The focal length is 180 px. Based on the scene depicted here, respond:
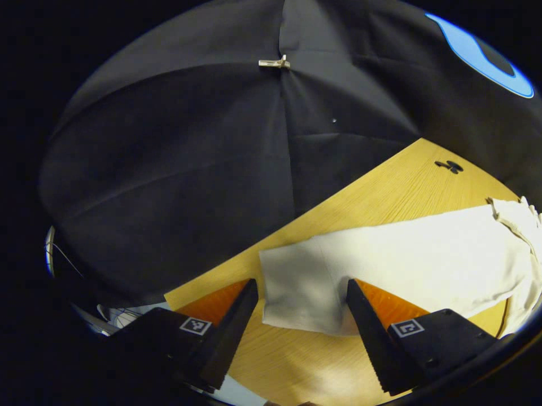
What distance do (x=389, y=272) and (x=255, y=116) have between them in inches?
19.83

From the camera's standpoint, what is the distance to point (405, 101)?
34.4cm

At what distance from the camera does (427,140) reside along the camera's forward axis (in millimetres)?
389

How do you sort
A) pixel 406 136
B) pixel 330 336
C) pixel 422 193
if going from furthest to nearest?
1. pixel 406 136
2. pixel 422 193
3. pixel 330 336

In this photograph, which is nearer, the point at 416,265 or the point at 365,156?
the point at 416,265

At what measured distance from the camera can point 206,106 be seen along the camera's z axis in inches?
15.66

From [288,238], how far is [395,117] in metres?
0.538

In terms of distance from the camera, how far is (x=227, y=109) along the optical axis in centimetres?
42.1

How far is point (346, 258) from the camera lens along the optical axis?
0.548 ft

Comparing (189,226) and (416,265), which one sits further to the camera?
(189,226)

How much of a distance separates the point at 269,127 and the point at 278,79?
0.172m

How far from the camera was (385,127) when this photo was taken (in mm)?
439

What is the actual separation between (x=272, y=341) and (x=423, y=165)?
45.6 centimetres

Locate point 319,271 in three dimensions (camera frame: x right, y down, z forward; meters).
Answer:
(0.047, 0.078, 0.164)

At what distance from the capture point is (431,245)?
0.491 feet

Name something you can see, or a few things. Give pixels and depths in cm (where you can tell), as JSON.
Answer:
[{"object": "wooden table", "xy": [305, 361]}, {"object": "small metal clip", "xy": [274, 63]}, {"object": "black cloth wall", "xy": [170, 170], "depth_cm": 44.5}, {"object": "white garment", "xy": [424, 260], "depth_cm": 14.0}]

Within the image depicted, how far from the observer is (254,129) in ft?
1.558

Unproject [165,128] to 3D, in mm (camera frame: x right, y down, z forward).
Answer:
(-291, -219, 384)
